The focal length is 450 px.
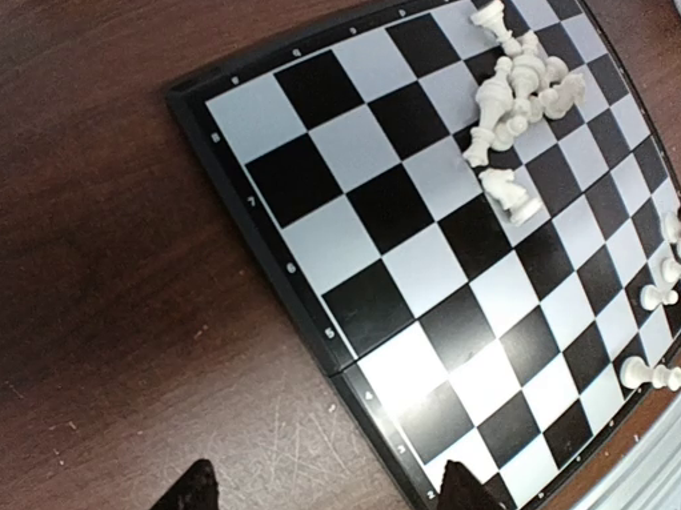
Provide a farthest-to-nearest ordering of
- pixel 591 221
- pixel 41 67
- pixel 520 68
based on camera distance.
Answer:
pixel 591 221 > pixel 520 68 > pixel 41 67

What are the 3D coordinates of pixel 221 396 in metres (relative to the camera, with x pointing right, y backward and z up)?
(-0.052, -0.188, -0.063)

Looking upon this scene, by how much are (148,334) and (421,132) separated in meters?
0.155

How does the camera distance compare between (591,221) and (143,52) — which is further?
(591,221)

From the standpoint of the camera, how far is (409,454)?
19.2 centimetres

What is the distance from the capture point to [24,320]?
0.545 ft

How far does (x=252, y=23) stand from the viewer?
0.665 feet

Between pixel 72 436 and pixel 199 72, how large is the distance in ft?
0.591

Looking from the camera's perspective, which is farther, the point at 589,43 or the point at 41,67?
the point at 589,43

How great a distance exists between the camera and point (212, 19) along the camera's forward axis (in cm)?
19.8

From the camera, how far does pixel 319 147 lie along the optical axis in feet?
0.625

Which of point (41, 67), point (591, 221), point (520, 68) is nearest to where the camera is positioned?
point (41, 67)

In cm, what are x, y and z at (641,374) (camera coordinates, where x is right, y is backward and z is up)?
(17.7, -21.8, -7.0)

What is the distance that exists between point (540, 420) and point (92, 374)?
0.222 m

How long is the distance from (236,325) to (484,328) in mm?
115

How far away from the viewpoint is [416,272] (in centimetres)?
19.8

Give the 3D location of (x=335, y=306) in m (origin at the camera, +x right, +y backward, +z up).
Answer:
(-0.002, -0.188, -0.022)

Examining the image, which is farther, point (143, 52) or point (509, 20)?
point (509, 20)

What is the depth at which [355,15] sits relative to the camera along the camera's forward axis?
199 mm

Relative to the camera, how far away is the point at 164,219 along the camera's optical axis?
0.612ft

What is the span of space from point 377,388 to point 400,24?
176mm

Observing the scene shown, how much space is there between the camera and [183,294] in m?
0.187

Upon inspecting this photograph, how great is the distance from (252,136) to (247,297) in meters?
0.070
